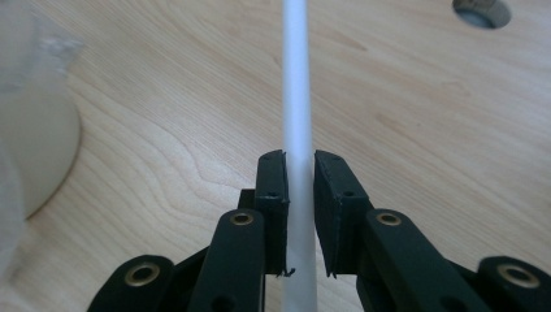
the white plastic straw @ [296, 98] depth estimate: 0.10 m
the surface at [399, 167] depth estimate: 0.18 m
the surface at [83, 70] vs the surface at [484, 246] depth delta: 0.06 m
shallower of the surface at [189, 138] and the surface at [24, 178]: the surface at [24, 178]
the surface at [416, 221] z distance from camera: 0.17 m
